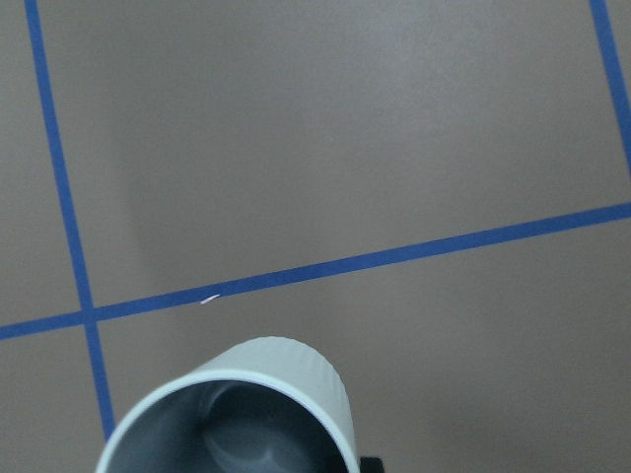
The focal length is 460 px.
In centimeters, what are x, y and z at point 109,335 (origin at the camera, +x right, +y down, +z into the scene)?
(-15.4, 7.5, 33.9)

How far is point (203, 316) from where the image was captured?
0.33 m

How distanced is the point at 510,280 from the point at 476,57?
0.501ft

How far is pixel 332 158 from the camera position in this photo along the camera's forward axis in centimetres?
32.1

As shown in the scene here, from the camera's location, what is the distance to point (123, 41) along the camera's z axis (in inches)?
13.40

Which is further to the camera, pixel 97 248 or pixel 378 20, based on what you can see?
pixel 97 248

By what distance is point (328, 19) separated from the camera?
0.32m

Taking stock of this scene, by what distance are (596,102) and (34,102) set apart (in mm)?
405

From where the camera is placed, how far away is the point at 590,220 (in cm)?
30.1

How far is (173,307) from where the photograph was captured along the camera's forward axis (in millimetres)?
333

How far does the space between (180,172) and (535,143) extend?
0.814 feet

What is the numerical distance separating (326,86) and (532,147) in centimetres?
14.6

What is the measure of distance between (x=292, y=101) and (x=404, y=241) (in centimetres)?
12.7

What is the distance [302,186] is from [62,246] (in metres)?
0.19

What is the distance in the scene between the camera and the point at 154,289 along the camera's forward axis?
0.34m

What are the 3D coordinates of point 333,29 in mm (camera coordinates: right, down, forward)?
(12, -146, 322)

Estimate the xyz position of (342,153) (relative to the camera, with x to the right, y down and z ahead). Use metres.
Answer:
(0.018, -0.057, 0.320)

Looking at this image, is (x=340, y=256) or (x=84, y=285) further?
(x=84, y=285)

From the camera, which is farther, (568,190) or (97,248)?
(97,248)

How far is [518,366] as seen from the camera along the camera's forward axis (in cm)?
30.5

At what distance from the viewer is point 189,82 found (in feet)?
1.09
